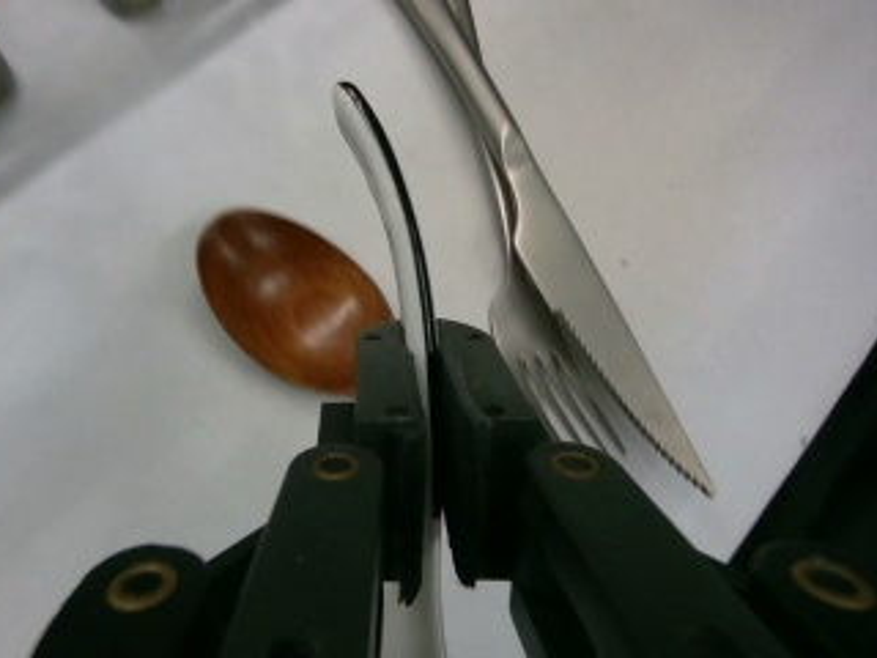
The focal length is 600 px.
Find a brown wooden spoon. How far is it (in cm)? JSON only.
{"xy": [294, 297], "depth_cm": 16.6}
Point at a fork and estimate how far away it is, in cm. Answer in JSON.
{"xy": [541, 349], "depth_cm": 19.2}
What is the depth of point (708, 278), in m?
0.21
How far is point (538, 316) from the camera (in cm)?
19.4
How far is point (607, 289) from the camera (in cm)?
18.7
